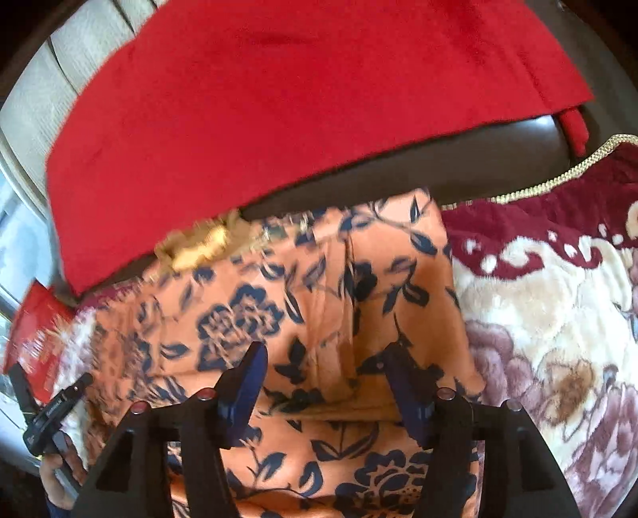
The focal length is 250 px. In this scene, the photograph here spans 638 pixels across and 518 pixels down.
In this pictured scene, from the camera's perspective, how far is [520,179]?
0.195 meters

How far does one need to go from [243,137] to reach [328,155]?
97 millimetres

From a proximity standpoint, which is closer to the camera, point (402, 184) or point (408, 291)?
point (408, 291)

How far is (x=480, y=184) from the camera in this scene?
0.213m

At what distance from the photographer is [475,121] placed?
0.190 m

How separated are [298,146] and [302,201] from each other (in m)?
0.063

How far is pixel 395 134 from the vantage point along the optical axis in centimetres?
21.8

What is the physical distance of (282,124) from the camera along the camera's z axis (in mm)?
220

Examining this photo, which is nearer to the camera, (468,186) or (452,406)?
(452,406)

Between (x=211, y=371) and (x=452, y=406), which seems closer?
(x=452, y=406)

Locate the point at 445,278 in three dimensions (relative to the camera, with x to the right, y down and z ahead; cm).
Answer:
(8.0, -0.1, 14.5)

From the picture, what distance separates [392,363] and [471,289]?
10.5 cm

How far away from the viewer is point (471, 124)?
19.2cm

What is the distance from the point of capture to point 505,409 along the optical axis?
6.0 centimetres

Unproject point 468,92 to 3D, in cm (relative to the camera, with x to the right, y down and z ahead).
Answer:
(15.8, -20.0, 17.0)

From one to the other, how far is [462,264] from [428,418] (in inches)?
5.62

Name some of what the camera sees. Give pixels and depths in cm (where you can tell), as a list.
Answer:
- red cloth (299, 100): 19.9 cm
- floral plush blanket (550, 319)

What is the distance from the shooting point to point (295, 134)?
0.230m
